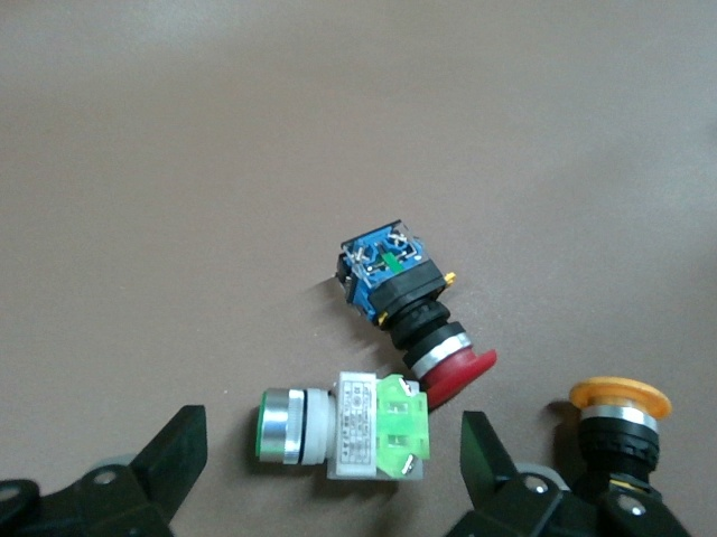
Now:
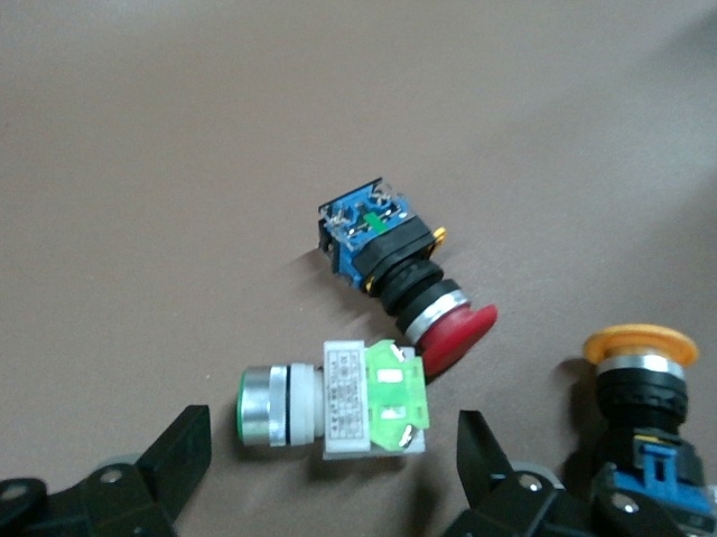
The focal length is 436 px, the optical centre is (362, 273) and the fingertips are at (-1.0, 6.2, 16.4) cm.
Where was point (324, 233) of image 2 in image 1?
[343, 266]
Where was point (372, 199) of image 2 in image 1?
[390, 239]
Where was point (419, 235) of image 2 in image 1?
[431, 278]
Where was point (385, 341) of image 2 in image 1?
[395, 376]
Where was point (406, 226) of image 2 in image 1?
[420, 268]
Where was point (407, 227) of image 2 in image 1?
[421, 270]
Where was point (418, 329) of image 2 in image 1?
[424, 366]
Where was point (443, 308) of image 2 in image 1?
[448, 349]
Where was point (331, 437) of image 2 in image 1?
[342, 461]
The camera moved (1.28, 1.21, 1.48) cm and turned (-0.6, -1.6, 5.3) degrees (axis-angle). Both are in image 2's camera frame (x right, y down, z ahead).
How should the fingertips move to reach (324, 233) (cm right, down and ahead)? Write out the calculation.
In image 1: (343, 266)
Lens distortion: small
Corrected for the turn = (343, 266) rotated by (0.6, 1.6, -5.3) degrees = (354, 263)
Shift in x = 354 - 324 = 30 px
Pixels from centre = 354 - 362 = -8 px
Depth = (focal length × move right - pixels from centre × move ahead) / shift = (436 × 1.28 - (-8) × 1.48) / 30 = (558.08 - (-11.84)) / 30 = 569.92 / 30 = 19.0 cm
Right of the camera = (x - centre x) × depth / focal length = (324 - 362) × 19.0 / 436 = -1.7 cm
Down from the camera = (y - centre y) × depth / focal length = (233 - 273) × 19.0 / 436 = -1.7 cm
From the fingertips = (right, down, depth) - fingertips = (-1.7, -1.7, 19.0) - (-1.0, 6.2, 16.4) = (-0.7, -7.9, 2.6) cm
Would closing now pinch that exact spot? no
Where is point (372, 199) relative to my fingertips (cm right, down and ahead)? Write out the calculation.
In image 1: (390, 239)
Lens distortion: small
Corrected for the turn = (390, 239) rotated by (0.6, 1.6, -5.3) degrees = (399, 231)
Shift in y = 231 - 199 = 32 px
Pixels from centre = 231 - 273 = -42 px
Depth = (focal length × move down - pixels from centre × move ahead) / shift = (436 × 1.21 - (-42) × 1.48) / 32 = (527.56 - (-62.16)) / 32 = 589.72 / 32 = 18.4 cm
Right of the camera = (x - centre x) × depth / focal length = (372 - 362) × 18.4 / 436 = 0.4 cm
Down from the camera = (y - centre y) × depth / focal length = (199 - 273) × 18.4 / 436 = -3.1 cm
From the fingertips = (right, down, depth) - fingertips = (0.4, -3.1, 18.4) - (-1.0, 6.2, 16.4) = (1.4, -9.3, 2.0) cm
Would closing now pinch that exact spot? no
